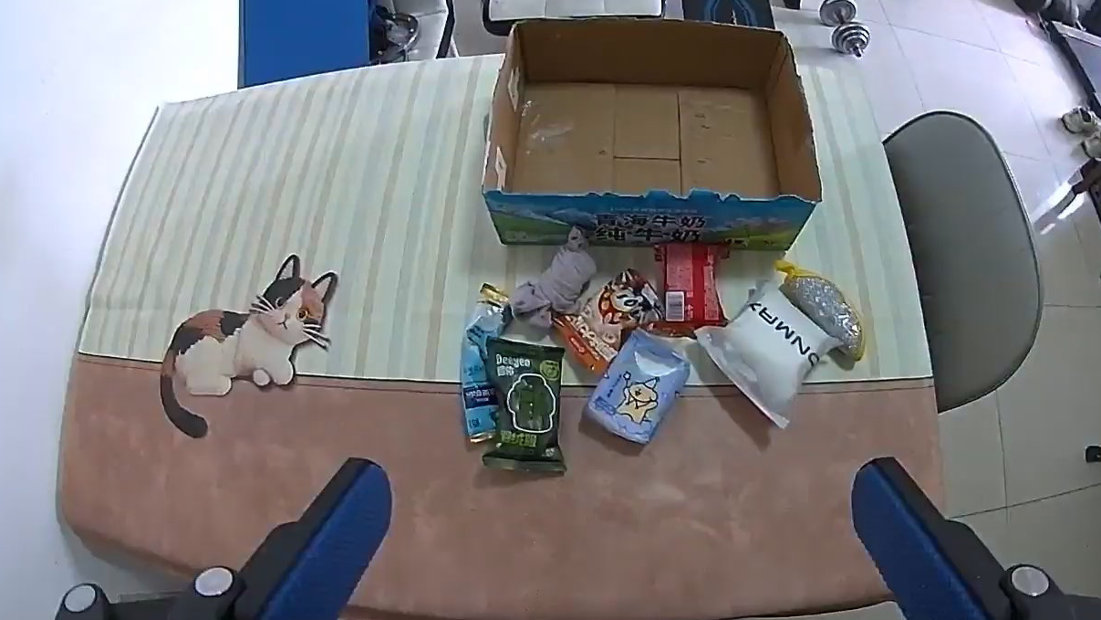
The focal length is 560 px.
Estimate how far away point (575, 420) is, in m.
0.559
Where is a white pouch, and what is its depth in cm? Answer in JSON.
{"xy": [771, 345], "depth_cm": 53.3}
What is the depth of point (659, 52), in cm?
67.0
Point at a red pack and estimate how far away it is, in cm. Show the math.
Position in the image: (690, 267)
Edges: (687, 335), (692, 243)
Size in the image = sqrt((692 - 687)**2 + (335 - 243)**2) = 92 px
Actual size ~ 10.0 cm
Distance = focal length * actual size / size in the image = 560 * 10.0 / 92 = 60.9 cm
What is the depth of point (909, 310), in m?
0.615
